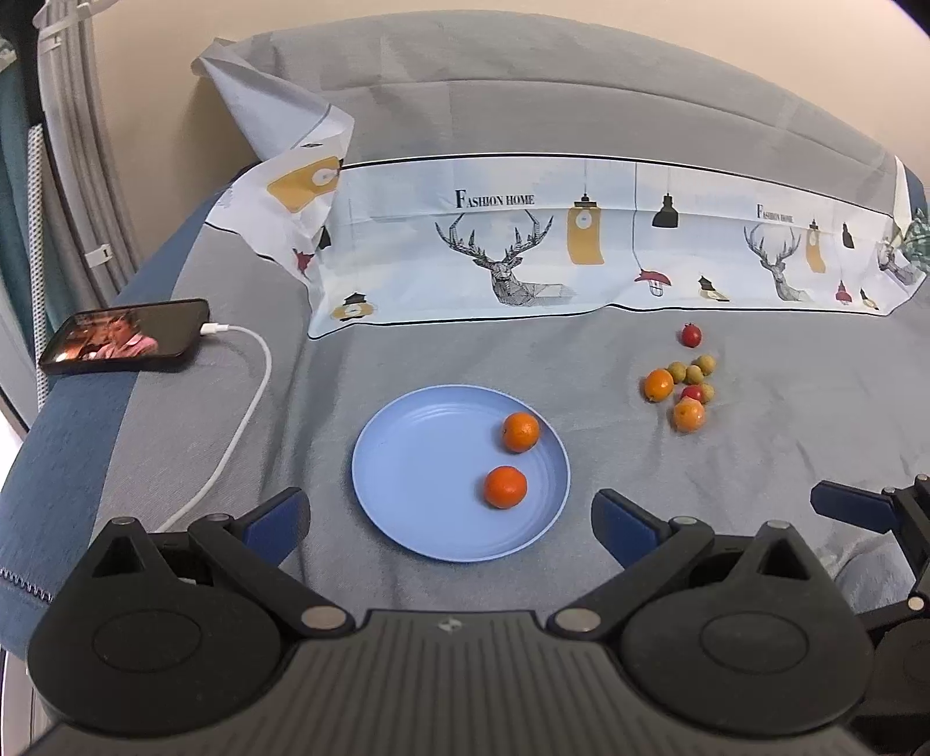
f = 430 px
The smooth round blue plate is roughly 197 millimeters across.
